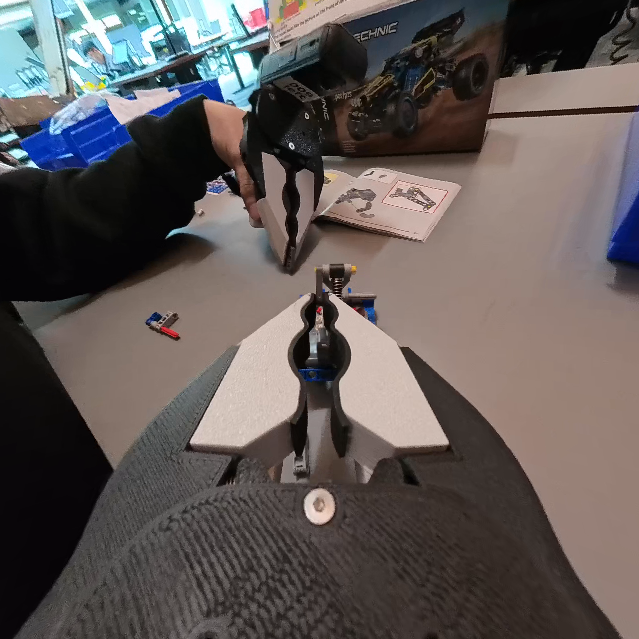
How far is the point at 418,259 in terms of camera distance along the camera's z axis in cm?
24.3

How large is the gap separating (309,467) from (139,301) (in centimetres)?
27.0

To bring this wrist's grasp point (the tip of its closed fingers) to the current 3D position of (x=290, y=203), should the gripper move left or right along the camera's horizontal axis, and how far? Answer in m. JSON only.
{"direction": "left", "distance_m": 0.031}

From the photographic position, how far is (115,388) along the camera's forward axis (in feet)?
0.760

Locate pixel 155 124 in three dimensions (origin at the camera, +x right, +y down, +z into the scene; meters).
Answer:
(-0.171, -0.204, 0.280)

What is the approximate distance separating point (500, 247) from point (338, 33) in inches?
7.94

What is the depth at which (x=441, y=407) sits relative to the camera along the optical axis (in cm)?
7.3

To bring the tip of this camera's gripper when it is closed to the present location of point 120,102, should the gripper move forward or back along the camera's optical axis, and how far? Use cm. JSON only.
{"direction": "forward", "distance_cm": 48.9}

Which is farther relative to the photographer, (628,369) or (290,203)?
(290,203)

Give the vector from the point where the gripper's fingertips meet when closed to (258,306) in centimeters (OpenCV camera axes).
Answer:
(-5.8, 0.2, 10.1)

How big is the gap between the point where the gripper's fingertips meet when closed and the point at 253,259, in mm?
178

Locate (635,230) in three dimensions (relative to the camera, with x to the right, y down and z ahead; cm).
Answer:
(18.9, -5.3, 16.1)

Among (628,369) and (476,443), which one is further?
(628,369)

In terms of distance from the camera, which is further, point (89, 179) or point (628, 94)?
point (628, 94)

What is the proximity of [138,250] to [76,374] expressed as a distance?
16.1cm

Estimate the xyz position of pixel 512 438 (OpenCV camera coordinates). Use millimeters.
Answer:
(103, 63, 143)

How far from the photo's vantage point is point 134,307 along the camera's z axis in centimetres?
30.1

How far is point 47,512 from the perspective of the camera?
0.177m

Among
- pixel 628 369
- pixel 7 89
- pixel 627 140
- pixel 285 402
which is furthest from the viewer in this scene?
pixel 7 89

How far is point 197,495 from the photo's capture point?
0.051 meters

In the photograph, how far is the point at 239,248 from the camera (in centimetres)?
32.7

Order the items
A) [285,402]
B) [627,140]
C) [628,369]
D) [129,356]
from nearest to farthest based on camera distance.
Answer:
[285,402] < [628,369] < [129,356] < [627,140]

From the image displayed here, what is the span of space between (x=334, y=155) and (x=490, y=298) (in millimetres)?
344

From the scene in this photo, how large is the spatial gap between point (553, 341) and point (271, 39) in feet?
2.093

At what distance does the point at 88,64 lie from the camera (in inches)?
134.06

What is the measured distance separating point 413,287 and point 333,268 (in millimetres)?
98

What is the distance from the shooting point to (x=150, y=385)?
22.5 centimetres
